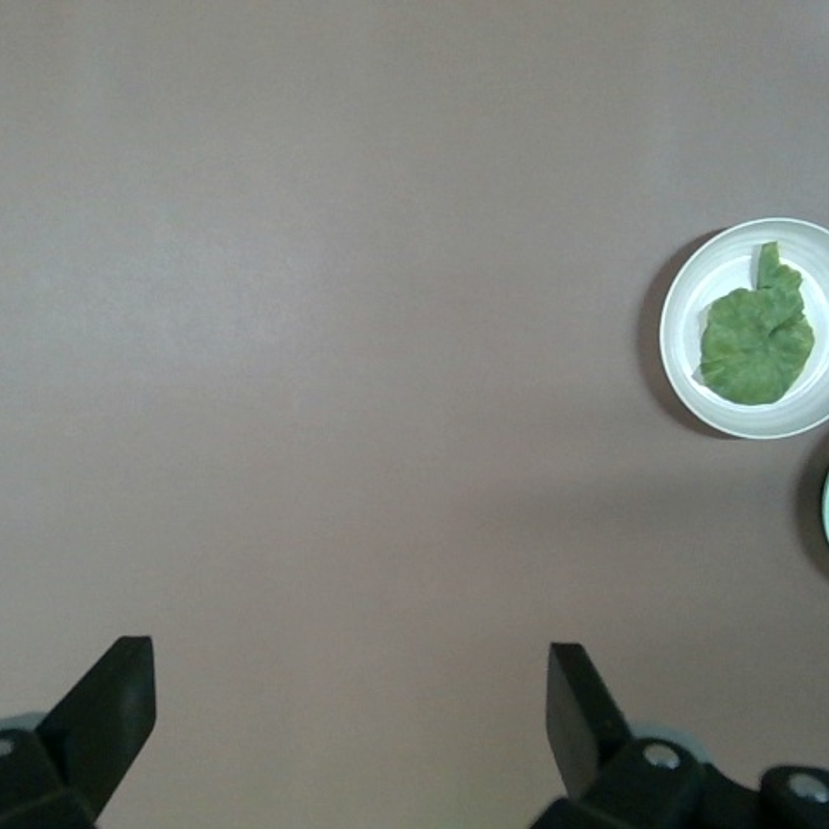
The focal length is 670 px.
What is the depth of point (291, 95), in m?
0.606
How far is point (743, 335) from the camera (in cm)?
60.9
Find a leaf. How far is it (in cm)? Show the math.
Pixel: (759, 337)
Endpoints: (711, 390), (798, 291)
Size in the image = sqrt((798 - 711)^2 + (390 - 291)^2) = 132 px
True size ≈ 11.6 cm
Depth = focal length * true size / size in the image = 670 * 11.6 / 132 = 58.9 cm
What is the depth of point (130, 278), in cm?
62.9
